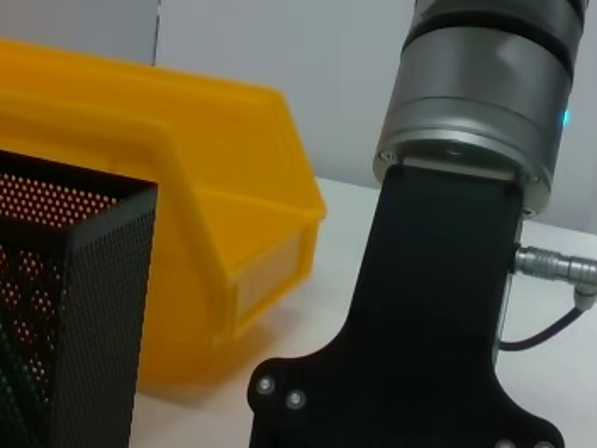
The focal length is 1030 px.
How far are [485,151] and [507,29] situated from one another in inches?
1.49

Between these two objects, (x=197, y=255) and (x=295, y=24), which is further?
(x=295, y=24)

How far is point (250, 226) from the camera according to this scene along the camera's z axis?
21.65 inches

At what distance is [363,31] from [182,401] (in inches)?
19.73

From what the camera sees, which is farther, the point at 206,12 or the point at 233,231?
the point at 206,12

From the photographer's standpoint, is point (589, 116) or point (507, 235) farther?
point (589, 116)

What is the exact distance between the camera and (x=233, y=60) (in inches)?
36.13

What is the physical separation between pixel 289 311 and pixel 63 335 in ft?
0.863

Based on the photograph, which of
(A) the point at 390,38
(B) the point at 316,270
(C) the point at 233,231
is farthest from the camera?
(A) the point at 390,38

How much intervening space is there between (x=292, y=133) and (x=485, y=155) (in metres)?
0.269

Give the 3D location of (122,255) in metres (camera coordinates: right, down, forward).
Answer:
(-0.060, 0.011, 0.349)

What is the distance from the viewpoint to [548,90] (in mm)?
292

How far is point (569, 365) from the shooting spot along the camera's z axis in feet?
1.808

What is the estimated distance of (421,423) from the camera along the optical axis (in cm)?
27.3

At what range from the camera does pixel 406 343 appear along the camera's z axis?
10.90 inches

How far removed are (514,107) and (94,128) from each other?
0.203 m

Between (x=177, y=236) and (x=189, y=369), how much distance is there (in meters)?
0.068

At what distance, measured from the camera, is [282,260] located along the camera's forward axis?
504 millimetres

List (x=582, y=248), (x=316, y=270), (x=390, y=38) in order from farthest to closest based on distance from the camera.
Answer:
(x=390, y=38) → (x=582, y=248) → (x=316, y=270)

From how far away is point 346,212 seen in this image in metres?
0.783

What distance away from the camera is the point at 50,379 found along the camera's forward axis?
1.049ft

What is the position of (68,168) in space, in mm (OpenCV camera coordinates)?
(-84, -20, 376)

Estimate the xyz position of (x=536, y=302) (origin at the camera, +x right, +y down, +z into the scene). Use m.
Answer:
(0.144, 0.047, 0.637)
